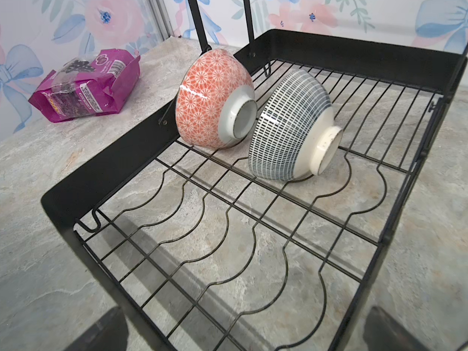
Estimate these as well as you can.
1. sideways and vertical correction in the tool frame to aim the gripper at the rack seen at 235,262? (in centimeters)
Left 1.5 centimeters and down 9.6 centimeters.
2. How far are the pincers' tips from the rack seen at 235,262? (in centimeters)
16.0 centimeters.
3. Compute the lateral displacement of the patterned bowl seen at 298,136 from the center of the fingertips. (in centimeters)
Right 4.3 centimeters.
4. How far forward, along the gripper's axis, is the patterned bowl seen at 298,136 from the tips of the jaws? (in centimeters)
15.8 centimeters.
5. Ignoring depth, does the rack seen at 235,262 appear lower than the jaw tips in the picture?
No.
